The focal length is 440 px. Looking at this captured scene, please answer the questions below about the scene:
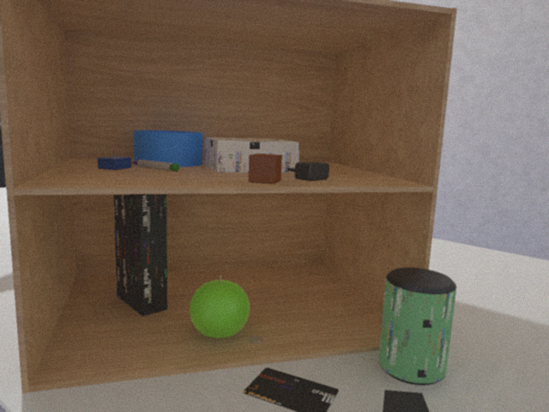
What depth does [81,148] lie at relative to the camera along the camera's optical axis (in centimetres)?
69.1

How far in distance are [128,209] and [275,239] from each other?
30.0 cm

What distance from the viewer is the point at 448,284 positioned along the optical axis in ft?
1.52

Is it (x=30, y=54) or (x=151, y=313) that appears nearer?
(x=30, y=54)

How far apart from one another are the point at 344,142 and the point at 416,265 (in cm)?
27.5

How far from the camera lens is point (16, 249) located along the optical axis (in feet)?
1.33

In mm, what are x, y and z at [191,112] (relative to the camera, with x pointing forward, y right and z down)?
(727, -137, -156)

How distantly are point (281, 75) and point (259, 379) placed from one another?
0.50 m

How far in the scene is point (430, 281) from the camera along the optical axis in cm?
46.9

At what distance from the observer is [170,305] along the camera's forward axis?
63.2 centimetres

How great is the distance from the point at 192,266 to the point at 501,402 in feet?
1.67

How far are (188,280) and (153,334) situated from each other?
0.19 meters

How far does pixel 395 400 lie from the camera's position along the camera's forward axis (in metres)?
0.38

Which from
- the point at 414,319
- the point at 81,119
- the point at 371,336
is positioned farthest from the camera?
the point at 81,119

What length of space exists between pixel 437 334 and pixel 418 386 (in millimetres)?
62

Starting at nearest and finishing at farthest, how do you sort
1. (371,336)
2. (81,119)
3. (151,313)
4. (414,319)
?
(414,319)
(371,336)
(151,313)
(81,119)

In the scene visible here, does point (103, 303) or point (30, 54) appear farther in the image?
point (103, 303)

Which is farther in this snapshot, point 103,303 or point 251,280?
point 251,280

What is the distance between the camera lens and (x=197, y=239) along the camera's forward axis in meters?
0.77

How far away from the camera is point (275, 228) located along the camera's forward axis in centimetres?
80.8

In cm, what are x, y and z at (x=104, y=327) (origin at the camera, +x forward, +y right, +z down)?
(56.0, -21.7, 15.5)

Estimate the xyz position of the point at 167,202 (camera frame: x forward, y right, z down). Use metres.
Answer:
(0.744, -0.181, -0.007)

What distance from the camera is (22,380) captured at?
42.9 cm
